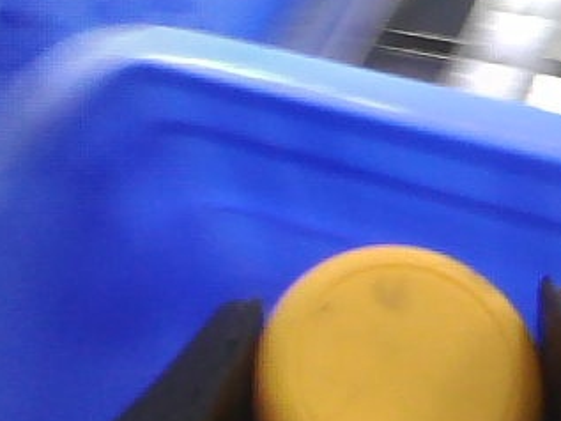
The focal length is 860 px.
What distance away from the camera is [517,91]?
0.378 m

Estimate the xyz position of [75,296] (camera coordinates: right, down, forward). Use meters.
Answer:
(-0.063, 0.026, 0.288)

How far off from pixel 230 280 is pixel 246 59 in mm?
135

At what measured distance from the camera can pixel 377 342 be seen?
0.341ft

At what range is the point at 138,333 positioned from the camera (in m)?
0.325

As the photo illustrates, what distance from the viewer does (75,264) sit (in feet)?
0.932

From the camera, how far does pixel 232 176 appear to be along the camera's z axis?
288 mm

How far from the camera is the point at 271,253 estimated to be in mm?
329

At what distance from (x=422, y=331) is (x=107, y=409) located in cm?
23.5

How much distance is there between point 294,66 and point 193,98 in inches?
1.44

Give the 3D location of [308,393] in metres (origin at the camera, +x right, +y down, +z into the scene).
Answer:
(0.003, 0.021, 0.101)

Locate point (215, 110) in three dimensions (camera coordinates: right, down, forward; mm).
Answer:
(-19, -29, 257)

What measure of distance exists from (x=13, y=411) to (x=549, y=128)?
0.179 metres

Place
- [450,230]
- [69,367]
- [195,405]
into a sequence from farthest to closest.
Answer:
[69,367]
[450,230]
[195,405]

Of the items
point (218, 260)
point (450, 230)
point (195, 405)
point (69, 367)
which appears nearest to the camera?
point (195, 405)

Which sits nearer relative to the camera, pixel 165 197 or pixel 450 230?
pixel 450 230

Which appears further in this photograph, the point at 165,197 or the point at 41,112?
the point at 165,197

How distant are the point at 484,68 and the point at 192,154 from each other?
0.558 ft

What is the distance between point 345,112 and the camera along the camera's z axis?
224 millimetres

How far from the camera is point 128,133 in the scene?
280mm

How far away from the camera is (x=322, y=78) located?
0.751 ft

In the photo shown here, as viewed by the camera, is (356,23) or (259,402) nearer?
(259,402)
